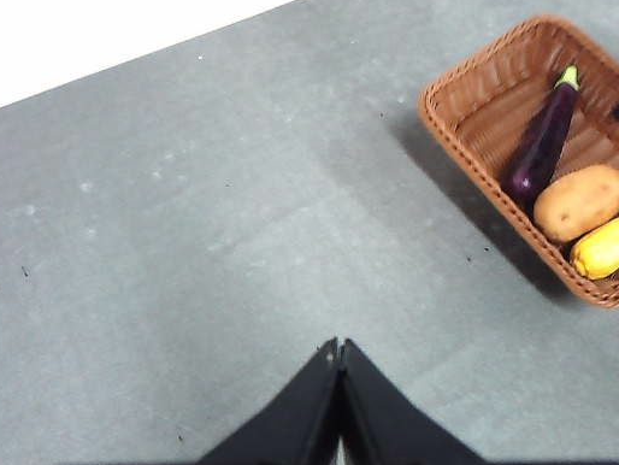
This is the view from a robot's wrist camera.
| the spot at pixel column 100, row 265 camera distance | 60.7 centimetres. |
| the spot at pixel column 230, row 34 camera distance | 84.5 centimetres. |
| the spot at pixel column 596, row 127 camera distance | 61.9 centimetres. |
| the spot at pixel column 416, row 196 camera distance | 63.9 centimetres. |
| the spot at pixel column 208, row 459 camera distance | 7.8 centimetres. |
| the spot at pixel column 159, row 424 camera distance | 49.9 centimetres. |
